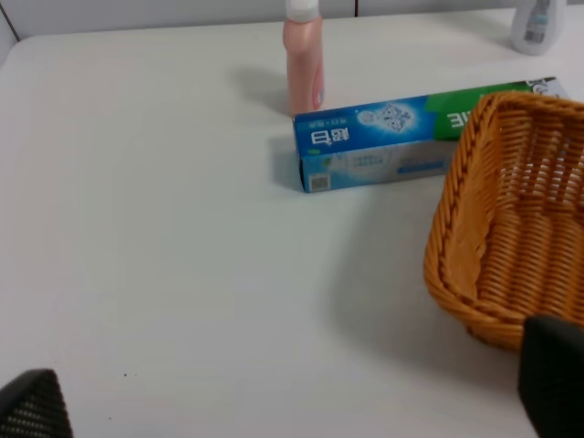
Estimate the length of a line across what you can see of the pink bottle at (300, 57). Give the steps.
Real size ≈ 3.5 cm
Opposite edges: (286, 58), (323, 57)
Apparent size = √((323 - 286)² + (58 - 57)²) = 37 px
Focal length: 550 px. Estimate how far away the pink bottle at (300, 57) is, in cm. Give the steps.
Depth = focal length × real size / apparent size = 550 × 3.5 / 37 = 52.0 cm
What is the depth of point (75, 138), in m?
0.53
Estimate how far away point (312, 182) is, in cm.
46.4
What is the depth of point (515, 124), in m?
0.39
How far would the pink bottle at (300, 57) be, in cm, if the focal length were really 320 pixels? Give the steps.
Depth = focal length × real size / apparent size = 320 × 3.5 / 37 = 30.3 cm
